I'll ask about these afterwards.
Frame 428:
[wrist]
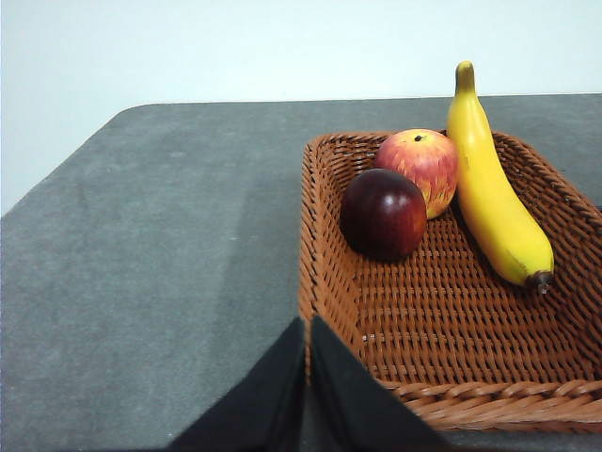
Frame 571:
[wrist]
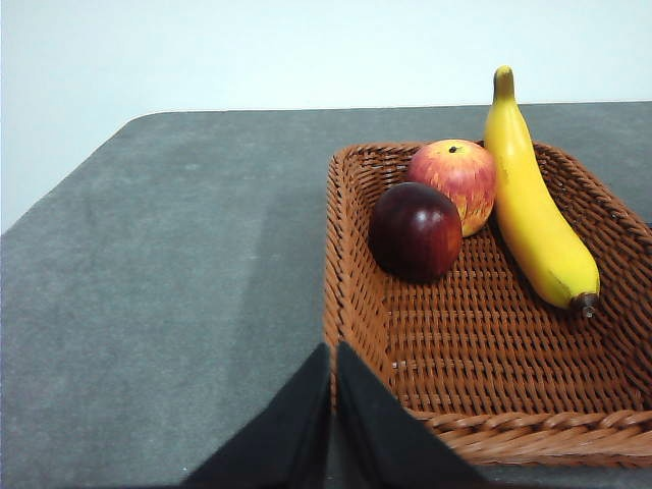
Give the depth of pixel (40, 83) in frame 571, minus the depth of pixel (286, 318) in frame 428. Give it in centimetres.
37.3 cm.

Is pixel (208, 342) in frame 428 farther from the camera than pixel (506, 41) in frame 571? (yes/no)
No.

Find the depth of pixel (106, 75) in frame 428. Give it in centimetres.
66.3 cm.

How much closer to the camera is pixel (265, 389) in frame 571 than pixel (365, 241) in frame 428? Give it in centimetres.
5.1 cm.

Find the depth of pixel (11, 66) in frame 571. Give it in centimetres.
64.4 cm.

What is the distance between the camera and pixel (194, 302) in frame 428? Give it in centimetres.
30.1 cm.

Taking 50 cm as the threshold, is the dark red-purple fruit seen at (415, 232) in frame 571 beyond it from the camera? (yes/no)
No.

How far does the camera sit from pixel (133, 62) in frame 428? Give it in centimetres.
65.5 cm.

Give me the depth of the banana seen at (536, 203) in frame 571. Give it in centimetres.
33.0 cm.

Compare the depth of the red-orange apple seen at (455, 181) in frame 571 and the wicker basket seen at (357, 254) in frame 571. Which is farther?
The red-orange apple.

